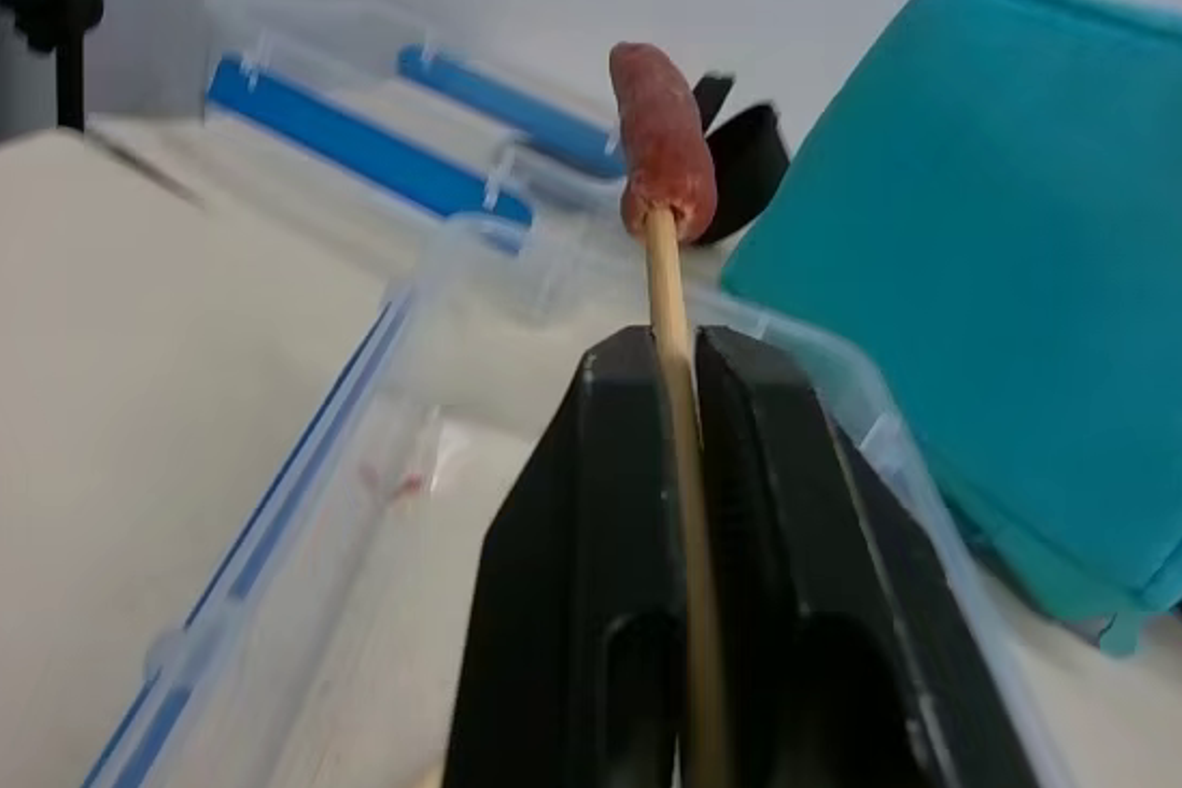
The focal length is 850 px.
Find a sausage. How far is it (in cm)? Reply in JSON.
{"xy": [657, 113], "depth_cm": 14.9}
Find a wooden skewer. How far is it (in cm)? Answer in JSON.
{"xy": [715, 765], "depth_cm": 6.4}
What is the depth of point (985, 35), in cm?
35.9
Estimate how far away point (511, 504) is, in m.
0.069
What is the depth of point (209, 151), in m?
0.338
